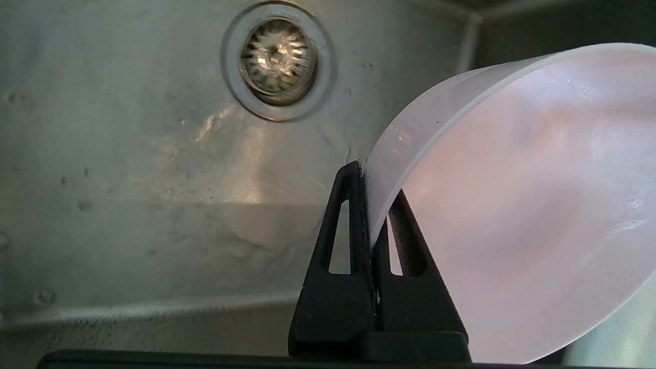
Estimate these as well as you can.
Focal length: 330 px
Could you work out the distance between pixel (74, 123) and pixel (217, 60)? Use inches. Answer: About 5.3 inches.
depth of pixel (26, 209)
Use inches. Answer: About 11.2 inches.
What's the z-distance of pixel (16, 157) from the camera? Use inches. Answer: About 10.7 inches.
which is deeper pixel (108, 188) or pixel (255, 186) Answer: Pixel (255, 186).
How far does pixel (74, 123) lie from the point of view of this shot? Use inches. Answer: About 11.1 inches.
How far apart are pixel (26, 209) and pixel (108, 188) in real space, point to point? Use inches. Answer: About 2.5 inches.
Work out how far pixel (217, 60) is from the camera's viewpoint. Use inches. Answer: About 12.5 inches.
